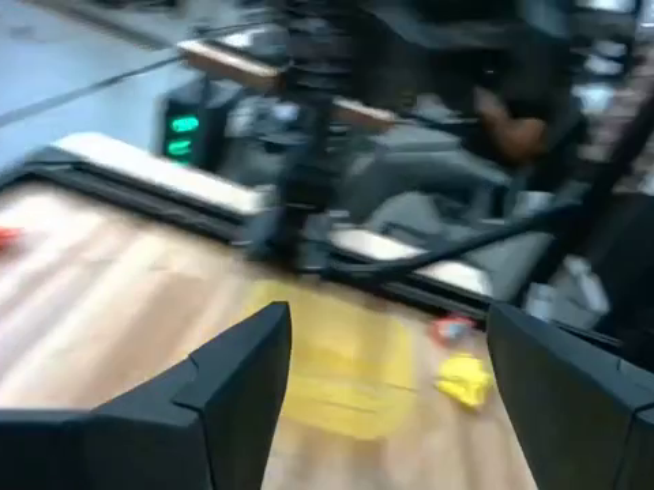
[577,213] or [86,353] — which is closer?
[86,353]

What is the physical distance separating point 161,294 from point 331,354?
0.217m

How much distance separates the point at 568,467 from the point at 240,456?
0.055 meters

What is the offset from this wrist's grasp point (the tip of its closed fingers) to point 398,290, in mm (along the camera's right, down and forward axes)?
(92, 49, 554)

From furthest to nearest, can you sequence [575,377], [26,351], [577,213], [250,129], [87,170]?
[250,129], [87,170], [577,213], [26,351], [575,377]

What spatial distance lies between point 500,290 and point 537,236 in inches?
6.84

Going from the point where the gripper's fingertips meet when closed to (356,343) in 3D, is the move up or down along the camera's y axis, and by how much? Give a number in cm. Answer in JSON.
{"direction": "down", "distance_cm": 10.1}

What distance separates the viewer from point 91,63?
3.573 m

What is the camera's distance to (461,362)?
0.572 m

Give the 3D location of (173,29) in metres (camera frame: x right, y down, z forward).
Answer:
(-1.713, -2.428, 5.066)

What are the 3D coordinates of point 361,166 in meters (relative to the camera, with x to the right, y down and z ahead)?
(0.178, -0.394, 2.221)

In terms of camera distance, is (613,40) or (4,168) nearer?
(613,40)

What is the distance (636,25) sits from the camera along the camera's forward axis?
0.212 metres

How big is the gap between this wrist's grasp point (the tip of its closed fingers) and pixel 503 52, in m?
0.177

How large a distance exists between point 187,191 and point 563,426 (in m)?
0.716

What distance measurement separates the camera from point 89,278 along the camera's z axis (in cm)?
52.7

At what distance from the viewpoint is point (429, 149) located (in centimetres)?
212.2

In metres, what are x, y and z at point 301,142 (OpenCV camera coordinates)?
(-0.032, -0.135, 0.584)

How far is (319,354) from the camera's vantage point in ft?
1.756

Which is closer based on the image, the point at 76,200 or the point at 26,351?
the point at 26,351

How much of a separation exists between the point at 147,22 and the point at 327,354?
18.120ft

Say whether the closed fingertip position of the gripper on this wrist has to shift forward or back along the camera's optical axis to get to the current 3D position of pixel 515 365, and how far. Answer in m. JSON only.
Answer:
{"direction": "back", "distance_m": 0.020}

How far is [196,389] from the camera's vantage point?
2.55 inches

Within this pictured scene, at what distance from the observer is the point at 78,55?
361.6 centimetres

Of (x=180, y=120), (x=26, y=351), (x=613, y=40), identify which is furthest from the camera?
(x=180, y=120)

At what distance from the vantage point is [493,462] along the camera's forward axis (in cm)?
47.5

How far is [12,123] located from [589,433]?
3080 millimetres
